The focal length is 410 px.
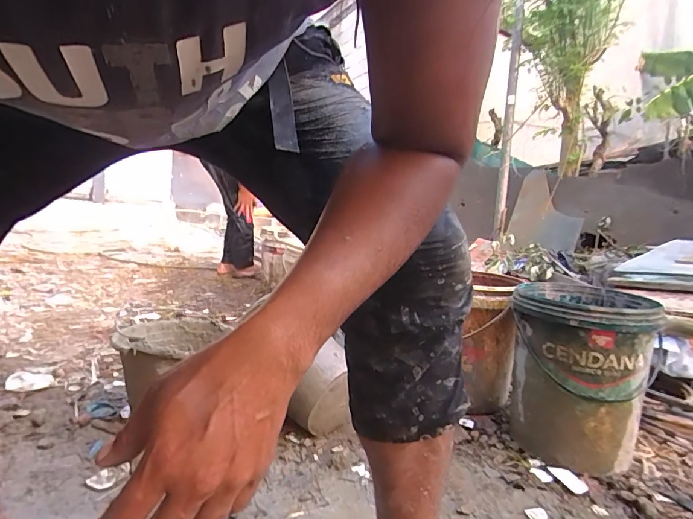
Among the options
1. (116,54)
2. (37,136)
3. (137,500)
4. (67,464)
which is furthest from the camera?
(67,464)

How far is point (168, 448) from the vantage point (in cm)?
24.1

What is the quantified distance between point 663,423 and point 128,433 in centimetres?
131.6

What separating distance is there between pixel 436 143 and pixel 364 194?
7.2 cm

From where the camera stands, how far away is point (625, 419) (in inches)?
34.24

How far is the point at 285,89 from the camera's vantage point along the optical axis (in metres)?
0.45

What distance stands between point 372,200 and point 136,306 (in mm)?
1839

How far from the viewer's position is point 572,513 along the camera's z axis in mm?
764

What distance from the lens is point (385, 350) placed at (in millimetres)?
424

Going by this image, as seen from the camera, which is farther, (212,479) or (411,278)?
(411,278)

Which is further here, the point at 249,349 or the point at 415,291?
the point at 415,291

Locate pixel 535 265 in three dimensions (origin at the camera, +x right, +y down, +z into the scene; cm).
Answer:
(117.6, 3.9, 251.7)

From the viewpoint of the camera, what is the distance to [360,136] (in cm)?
43.3

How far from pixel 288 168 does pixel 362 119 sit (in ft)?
0.32

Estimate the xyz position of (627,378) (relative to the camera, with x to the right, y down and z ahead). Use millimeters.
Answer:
(582, 246, 838)

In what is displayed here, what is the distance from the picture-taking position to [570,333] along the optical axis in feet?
2.80

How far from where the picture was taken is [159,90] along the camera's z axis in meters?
0.23

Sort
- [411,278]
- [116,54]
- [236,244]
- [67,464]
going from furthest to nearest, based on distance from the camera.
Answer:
[236,244], [67,464], [411,278], [116,54]

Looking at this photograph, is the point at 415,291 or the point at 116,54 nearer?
the point at 116,54

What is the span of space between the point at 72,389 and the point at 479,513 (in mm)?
1031

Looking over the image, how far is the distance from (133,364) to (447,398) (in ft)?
2.40

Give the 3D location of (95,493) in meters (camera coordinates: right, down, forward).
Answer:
(-0.448, 0.418, 0.724)

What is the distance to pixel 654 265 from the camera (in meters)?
1.97
